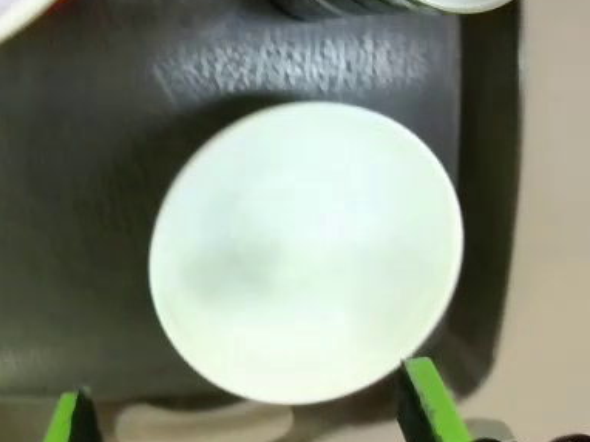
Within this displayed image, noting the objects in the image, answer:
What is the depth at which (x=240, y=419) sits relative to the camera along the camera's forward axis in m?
0.26

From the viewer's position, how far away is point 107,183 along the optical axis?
217 mm

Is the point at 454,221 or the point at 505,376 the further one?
the point at 505,376

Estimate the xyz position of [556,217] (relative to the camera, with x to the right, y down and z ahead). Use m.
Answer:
(0.141, 0.000, 0.280)

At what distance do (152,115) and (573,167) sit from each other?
0.705ft

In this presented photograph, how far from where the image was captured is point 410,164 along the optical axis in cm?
19.1

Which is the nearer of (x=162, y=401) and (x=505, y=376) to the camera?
(x=162, y=401)

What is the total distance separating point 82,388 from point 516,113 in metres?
0.23

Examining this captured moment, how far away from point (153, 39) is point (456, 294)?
0.611 feet

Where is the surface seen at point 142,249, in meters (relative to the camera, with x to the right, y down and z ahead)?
(-0.064, 0.013, 0.230)

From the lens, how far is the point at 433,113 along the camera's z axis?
0.24 meters

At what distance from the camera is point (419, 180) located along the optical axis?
194mm

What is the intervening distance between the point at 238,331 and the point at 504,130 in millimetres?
140

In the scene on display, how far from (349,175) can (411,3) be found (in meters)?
0.09

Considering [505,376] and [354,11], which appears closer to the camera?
[354,11]

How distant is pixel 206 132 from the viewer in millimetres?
221

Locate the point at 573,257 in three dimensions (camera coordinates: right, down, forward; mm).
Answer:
(158, 23, 292)

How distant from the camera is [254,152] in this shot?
18.4 cm

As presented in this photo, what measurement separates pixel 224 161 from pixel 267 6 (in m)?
0.07

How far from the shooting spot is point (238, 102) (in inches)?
8.68

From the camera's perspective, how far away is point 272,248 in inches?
8.47

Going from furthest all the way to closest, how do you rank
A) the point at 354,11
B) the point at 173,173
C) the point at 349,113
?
the point at 173,173 > the point at 349,113 > the point at 354,11

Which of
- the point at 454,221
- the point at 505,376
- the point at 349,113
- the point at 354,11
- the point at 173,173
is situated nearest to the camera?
the point at 354,11
